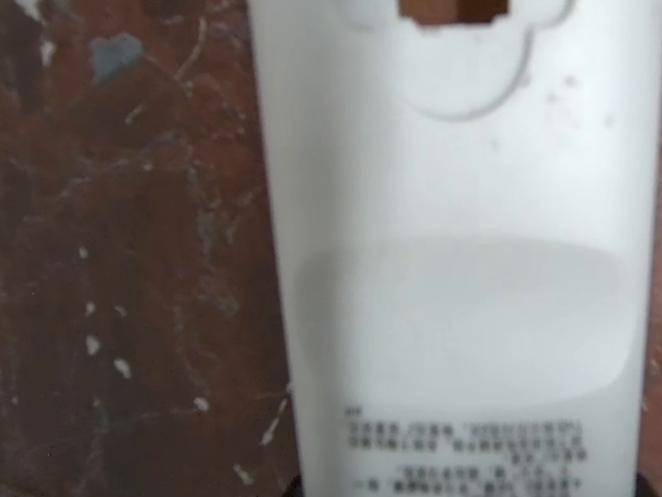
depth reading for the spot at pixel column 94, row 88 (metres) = 0.094
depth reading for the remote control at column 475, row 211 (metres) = 0.064
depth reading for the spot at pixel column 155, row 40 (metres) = 0.089
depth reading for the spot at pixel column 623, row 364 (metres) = 0.065
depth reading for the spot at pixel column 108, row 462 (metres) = 0.120
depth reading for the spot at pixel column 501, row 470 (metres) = 0.073
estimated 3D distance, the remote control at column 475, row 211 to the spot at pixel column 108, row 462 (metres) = 0.088
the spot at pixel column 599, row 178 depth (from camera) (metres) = 0.059
